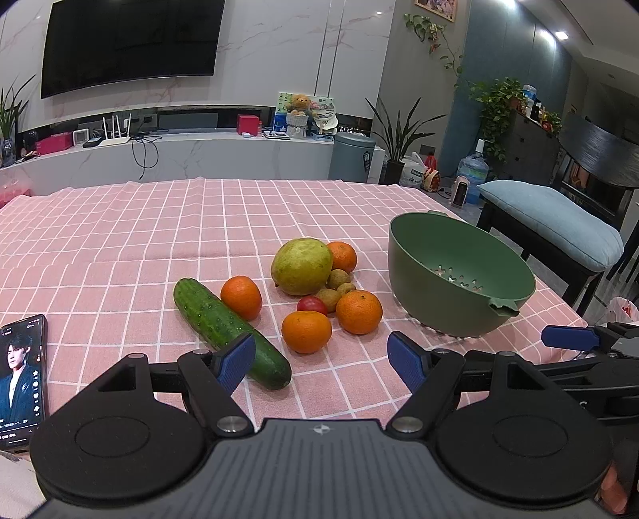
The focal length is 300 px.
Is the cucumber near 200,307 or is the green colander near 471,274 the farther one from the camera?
the green colander
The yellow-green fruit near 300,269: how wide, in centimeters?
~6.0 cm
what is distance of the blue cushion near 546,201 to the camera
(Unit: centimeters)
~64.1 cm
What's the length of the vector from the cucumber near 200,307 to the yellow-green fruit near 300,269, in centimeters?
~10.9 cm
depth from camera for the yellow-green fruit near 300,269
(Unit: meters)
~0.307 m
